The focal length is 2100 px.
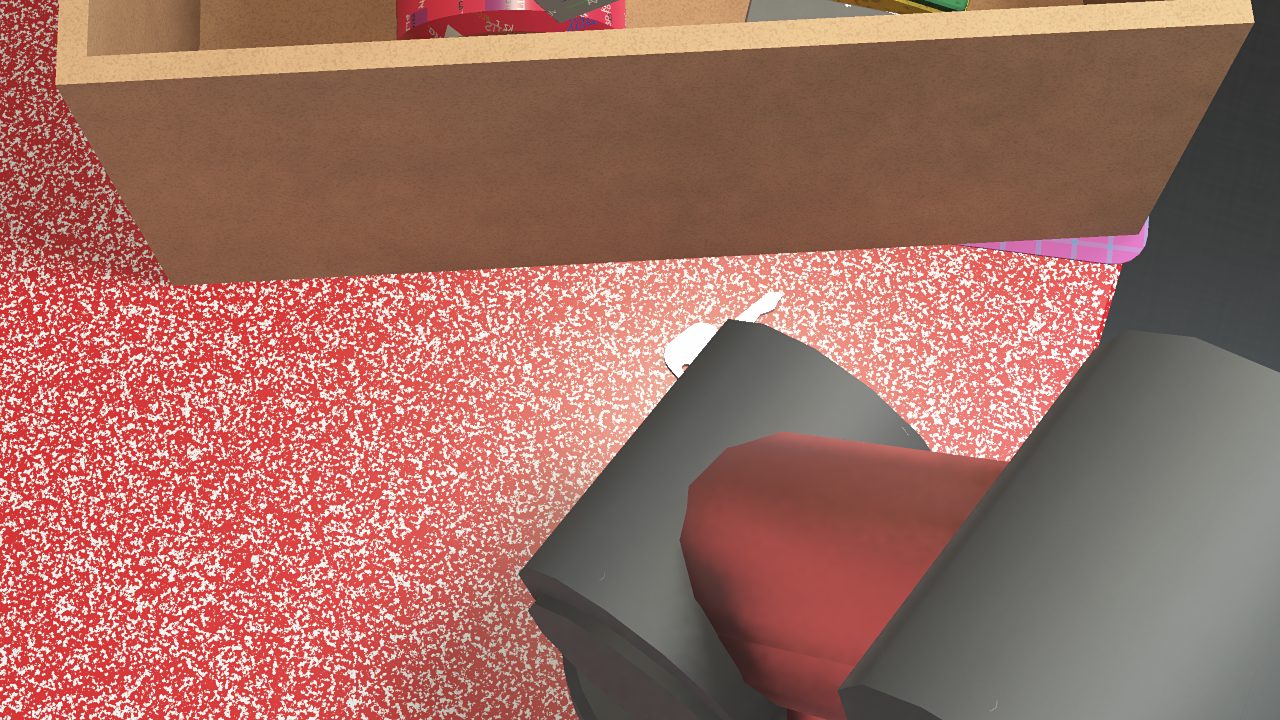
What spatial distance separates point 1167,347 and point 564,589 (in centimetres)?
22.3

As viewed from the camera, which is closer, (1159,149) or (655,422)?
(655,422)

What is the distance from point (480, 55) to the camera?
26.12 inches

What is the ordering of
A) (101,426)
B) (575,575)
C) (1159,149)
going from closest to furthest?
(575,575)
(1159,149)
(101,426)

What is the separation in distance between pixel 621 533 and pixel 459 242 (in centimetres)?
21.9

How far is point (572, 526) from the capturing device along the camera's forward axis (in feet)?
2.049

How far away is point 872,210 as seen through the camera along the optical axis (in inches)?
31.05

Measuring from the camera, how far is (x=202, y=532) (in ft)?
2.585

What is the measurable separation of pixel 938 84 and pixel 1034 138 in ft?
0.198

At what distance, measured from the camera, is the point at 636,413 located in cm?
80.3

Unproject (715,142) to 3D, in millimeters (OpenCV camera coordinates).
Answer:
(26, -75, 726)

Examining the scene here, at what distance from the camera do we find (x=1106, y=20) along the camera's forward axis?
66.6 cm

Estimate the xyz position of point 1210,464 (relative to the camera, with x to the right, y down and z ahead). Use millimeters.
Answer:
(117, 21, 428)

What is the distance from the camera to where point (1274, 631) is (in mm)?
419

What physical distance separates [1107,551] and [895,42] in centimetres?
27.8

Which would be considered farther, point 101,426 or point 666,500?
point 101,426

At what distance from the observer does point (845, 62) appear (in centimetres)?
67.6

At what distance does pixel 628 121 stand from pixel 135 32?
0.179m

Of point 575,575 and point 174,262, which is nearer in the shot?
point 575,575

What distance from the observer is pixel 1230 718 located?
1.360 feet

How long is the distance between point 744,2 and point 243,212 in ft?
0.756

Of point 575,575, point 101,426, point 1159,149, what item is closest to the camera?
point 575,575

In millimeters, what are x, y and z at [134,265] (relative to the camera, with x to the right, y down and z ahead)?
(-199, -37, 825)
